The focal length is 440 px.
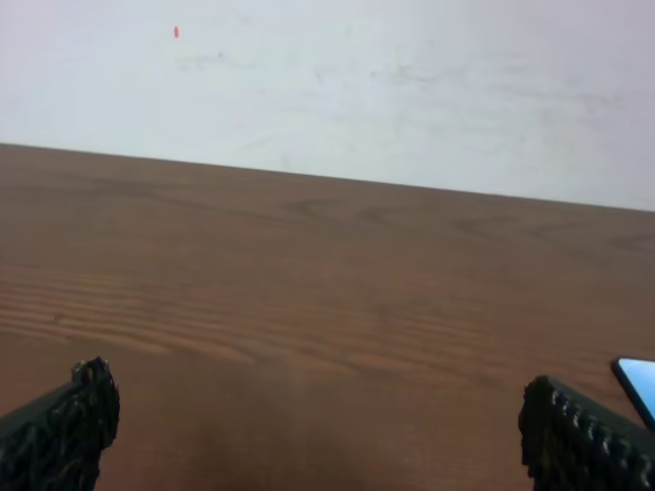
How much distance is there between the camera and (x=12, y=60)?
1.832ft

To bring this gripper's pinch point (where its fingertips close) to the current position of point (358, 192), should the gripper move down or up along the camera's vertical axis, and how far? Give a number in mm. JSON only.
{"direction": "up", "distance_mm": 103}

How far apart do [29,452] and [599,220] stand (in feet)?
2.168

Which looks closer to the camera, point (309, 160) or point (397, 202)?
point (397, 202)

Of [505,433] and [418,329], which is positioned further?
[418,329]

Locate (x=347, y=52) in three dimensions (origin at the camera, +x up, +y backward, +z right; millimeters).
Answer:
(235, -539, 24)

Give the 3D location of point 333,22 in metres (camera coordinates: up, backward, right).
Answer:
(0.264, -0.523, 0.007)

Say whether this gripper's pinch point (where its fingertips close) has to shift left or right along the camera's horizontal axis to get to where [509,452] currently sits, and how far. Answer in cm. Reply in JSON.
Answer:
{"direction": "right", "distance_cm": 11.7}

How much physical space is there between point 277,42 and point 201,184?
7.79 inches

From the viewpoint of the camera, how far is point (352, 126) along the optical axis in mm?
584

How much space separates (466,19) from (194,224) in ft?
1.280

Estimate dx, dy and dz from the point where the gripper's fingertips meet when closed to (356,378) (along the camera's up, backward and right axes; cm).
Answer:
(-6.2, -22.4, 2.4)

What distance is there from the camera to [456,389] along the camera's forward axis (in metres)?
0.319

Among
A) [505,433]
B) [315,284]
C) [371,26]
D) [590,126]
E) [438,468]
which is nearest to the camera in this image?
[438,468]

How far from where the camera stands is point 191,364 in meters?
0.315

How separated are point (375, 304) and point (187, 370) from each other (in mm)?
167

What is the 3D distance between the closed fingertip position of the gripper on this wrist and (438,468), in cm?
21.0

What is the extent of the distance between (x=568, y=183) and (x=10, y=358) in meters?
0.656

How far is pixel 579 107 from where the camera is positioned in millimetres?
563

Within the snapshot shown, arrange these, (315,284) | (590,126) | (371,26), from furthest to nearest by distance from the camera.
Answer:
(590,126), (371,26), (315,284)

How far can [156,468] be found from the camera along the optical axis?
248mm

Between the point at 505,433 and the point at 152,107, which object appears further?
the point at 152,107

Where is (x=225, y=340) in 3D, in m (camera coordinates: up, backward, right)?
(-0.073, -0.338, -0.078)

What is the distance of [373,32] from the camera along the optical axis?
0.526 metres

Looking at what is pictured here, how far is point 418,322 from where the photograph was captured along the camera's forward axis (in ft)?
1.235

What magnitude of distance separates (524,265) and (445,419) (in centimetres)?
23.9

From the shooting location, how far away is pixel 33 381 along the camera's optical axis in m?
0.288
